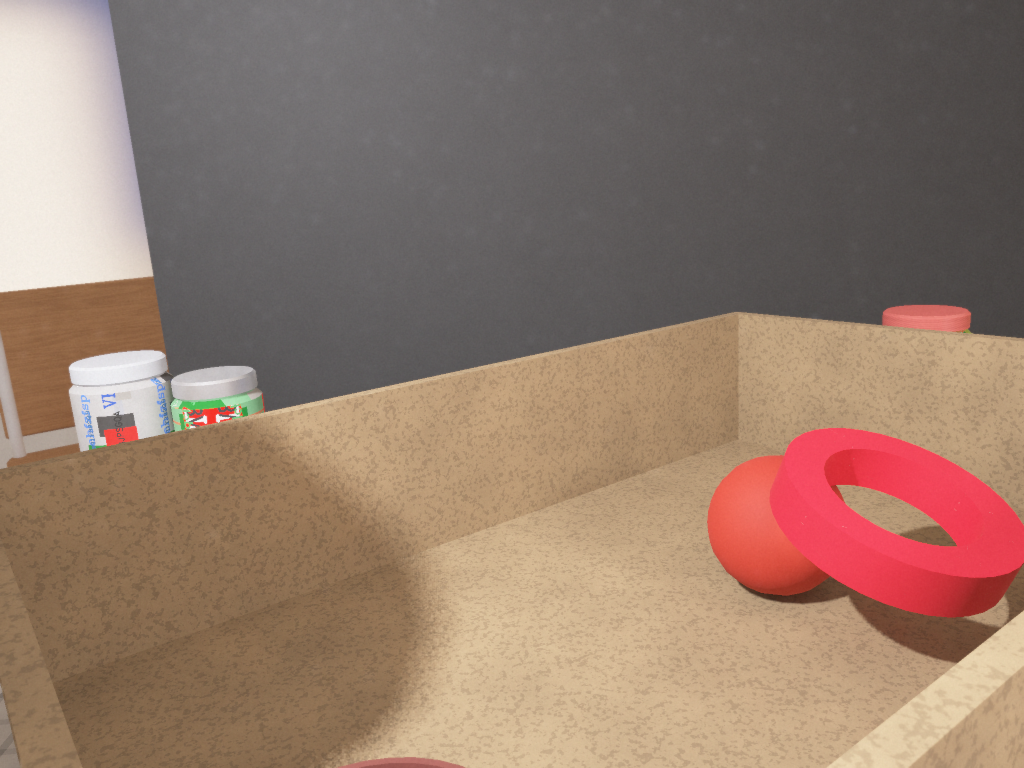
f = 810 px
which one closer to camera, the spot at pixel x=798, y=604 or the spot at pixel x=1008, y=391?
The spot at pixel x=798, y=604
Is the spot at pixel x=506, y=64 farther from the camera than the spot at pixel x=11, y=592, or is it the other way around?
The spot at pixel x=506, y=64
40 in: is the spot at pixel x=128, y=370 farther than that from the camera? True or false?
False
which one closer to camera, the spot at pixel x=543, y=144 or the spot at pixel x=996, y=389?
The spot at pixel x=996, y=389
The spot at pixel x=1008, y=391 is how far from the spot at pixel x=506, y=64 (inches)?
Around 22.8 in
